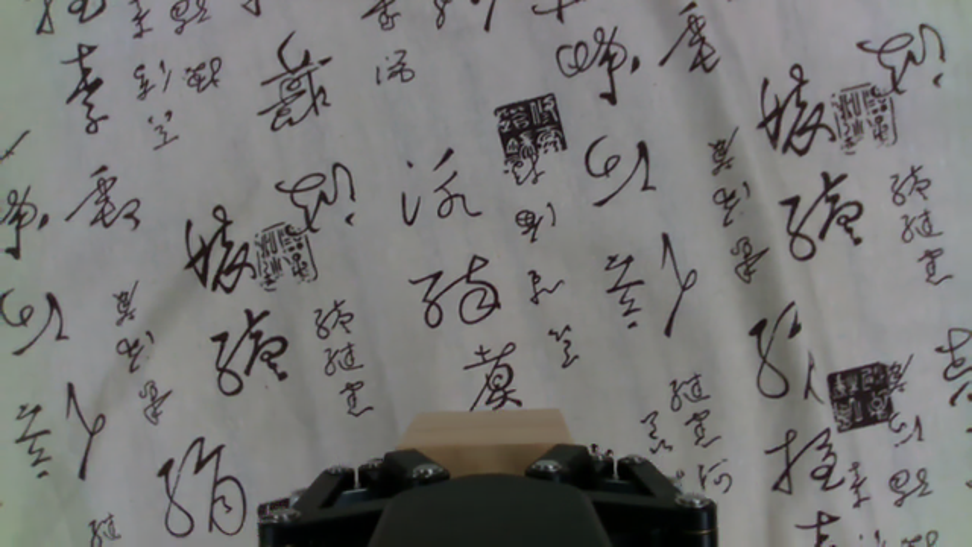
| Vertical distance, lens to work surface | 337 millimetres |
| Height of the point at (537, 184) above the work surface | 0 millimetres |
